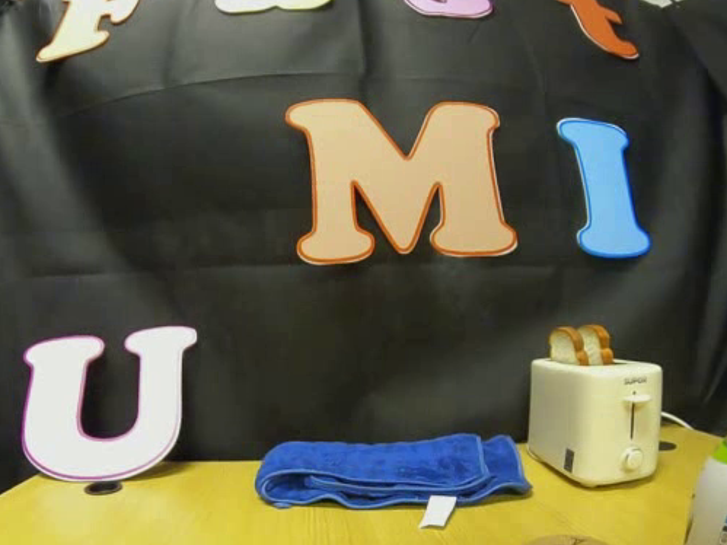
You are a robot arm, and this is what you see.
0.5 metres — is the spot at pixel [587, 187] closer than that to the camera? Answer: no
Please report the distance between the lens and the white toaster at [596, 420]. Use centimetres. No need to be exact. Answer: approximately 45 centimetres
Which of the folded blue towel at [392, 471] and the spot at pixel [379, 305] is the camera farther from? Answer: the spot at pixel [379, 305]
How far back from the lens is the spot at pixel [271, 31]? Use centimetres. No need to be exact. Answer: approximately 78 centimetres
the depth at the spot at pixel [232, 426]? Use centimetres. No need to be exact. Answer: approximately 66 centimetres
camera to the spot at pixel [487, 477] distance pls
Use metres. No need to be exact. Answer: approximately 0.46 metres
